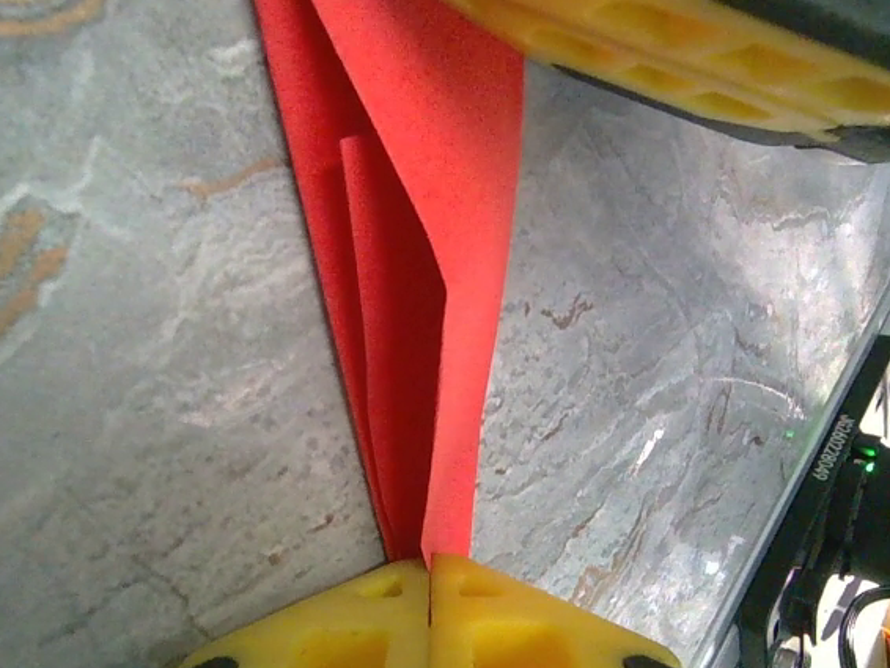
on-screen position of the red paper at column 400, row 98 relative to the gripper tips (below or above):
above
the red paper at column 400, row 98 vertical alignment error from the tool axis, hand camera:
up by 6.8 cm
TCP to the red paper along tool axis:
1.1 cm
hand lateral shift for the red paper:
left by 0.3 cm
